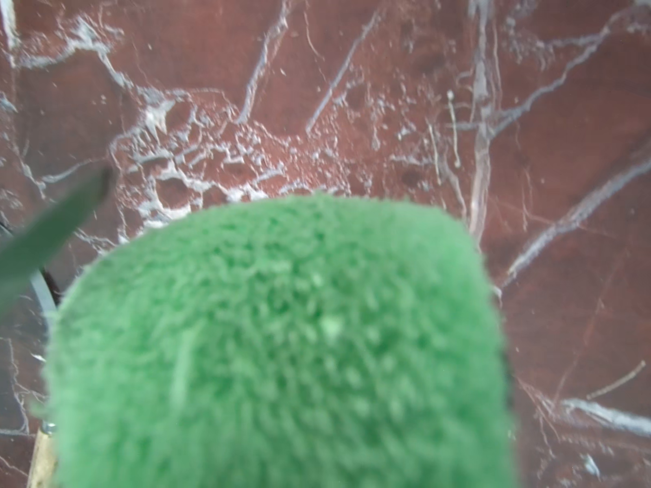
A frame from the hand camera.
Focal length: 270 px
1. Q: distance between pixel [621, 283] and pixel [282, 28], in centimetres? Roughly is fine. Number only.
23
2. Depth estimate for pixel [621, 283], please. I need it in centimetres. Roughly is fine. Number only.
16
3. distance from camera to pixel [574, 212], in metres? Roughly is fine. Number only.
0.16
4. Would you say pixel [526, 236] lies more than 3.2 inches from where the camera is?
yes
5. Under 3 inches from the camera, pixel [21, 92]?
no
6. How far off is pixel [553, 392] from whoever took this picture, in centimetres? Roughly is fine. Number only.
18
